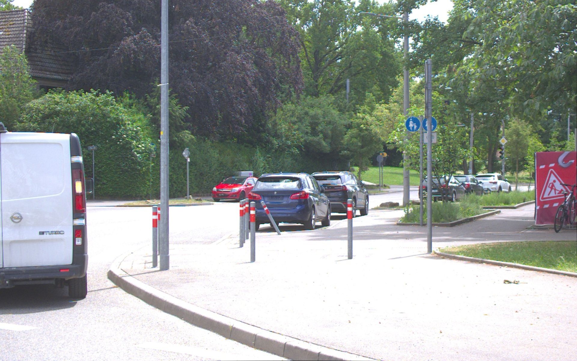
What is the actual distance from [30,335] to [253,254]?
9290 mm

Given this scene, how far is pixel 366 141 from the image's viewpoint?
246ft

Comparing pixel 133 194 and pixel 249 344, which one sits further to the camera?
pixel 133 194

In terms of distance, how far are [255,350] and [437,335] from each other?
4.96ft

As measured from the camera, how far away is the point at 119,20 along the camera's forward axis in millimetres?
60026

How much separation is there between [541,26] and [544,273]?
15.2 feet

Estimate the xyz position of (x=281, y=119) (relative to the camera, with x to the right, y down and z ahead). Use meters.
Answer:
(-0.33, -3.96, 71.79)

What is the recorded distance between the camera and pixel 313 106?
78.4 metres

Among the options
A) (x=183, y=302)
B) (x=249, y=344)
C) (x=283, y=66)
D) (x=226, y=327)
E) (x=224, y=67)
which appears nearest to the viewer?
(x=249, y=344)

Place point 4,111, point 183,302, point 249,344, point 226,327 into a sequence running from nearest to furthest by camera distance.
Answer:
1. point 249,344
2. point 226,327
3. point 183,302
4. point 4,111

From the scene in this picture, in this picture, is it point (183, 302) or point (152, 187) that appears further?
point (152, 187)

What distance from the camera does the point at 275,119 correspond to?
71.0 metres

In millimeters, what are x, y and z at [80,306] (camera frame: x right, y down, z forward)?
(-2291, 1426, 11446)

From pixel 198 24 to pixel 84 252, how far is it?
162 feet

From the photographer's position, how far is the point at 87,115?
2136 inches

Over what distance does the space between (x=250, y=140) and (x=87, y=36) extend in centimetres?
1511

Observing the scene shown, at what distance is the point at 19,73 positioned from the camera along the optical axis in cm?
5664

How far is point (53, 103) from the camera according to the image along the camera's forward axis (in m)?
54.3

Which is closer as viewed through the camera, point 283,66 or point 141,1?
point 141,1

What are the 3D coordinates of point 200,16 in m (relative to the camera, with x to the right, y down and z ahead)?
(-5.49, -10.11, 65.56)

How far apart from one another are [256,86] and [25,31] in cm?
1472

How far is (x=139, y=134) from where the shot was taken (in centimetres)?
5487

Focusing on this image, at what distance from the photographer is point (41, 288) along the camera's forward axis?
1105cm
